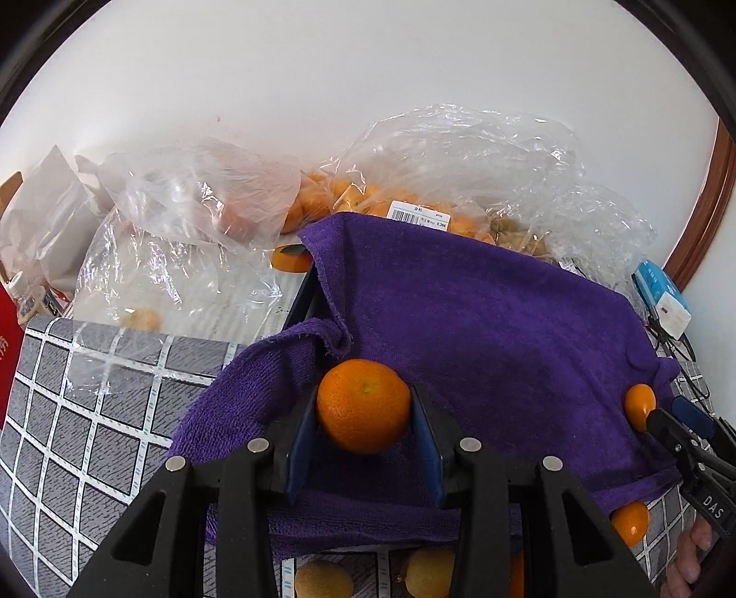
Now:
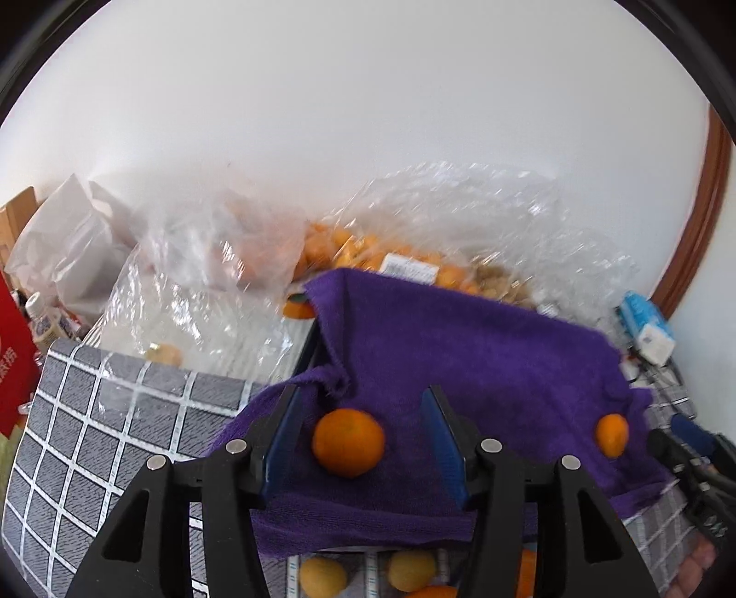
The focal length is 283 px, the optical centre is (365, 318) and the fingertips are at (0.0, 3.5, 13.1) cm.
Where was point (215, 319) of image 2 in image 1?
[197, 276]
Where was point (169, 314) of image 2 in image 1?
[146, 274]
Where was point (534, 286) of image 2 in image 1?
[553, 242]
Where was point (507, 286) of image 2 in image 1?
[525, 240]
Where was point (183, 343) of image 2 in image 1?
[161, 304]
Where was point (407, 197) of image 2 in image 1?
[413, 143]
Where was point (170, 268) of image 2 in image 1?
[148, 222]
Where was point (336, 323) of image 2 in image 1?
[336, 271]
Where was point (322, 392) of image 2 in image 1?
[321, 350]
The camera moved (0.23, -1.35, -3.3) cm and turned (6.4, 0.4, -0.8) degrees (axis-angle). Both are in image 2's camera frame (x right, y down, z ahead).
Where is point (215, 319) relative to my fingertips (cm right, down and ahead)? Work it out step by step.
In image 1: (197, 276)
Lens distortion: too large to triangulate
Depth by eye ≈ 20.0 cm
Right of the camera ≈ -11.8 cm
Down from the camera ≈ 0.1 cm
From the fingertips = (right, down, depth) − fingertips = (-11.8, 0.1, 20.0) − (0.0, 3.5, 13.1) = (-11.8, -3.4, 6.9) cm
Between the fingers? no
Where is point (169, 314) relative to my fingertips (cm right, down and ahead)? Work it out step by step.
In image 1: (146, 274)
Lens distortion: too large to triangulate
Depth by eye ≈ 19.0 cm
Right of the camera ≈ -16.0 cm
Down from the camera ≈ -0.3 cm
From the fingertips = (right, down, depth) − fingertips = (-16.0, -0.3, 19.0) − (0.0, 3.5, 13.1) = (-16.0, -3.8, 5.9) cm
Between the fingers? no
